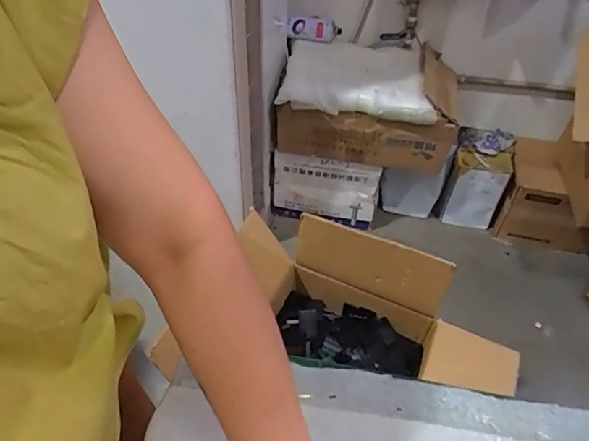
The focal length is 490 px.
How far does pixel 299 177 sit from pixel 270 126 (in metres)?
0.222

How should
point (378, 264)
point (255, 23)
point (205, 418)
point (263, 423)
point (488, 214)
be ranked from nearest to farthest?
point (263, 423), point (205, 418), point (378, 264), point (255, 23), point (488, 214)

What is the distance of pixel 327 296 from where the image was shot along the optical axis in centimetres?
107.6

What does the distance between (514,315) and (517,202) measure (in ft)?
1.220

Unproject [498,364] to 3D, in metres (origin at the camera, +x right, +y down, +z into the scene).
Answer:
(0.381, 0.269, 0.921)

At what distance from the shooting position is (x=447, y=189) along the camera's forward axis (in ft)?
5.433

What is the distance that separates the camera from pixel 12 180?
0.204 meters

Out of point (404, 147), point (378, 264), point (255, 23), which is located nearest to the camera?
point (378, 264)

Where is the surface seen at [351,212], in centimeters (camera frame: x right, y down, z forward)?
(19.1, -2.8, 165.2)

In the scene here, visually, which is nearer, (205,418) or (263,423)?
(263,423)

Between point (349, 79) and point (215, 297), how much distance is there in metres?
1.133

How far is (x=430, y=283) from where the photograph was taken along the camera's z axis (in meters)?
0.917

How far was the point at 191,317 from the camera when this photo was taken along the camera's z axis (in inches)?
12.95

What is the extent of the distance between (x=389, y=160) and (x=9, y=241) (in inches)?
53.40

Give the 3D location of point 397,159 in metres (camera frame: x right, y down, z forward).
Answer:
(0.309, -0.183, 1.473)

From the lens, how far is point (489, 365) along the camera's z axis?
0.928 m

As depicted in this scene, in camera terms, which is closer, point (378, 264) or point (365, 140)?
point (378, 264)

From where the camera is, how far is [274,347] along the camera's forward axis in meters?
0.333

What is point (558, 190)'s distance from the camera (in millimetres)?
1496

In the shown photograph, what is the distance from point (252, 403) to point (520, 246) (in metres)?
1.543

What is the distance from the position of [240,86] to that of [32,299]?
102.6 cm

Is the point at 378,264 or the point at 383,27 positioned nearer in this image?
the point at 378,264

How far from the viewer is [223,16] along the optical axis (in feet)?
3.375
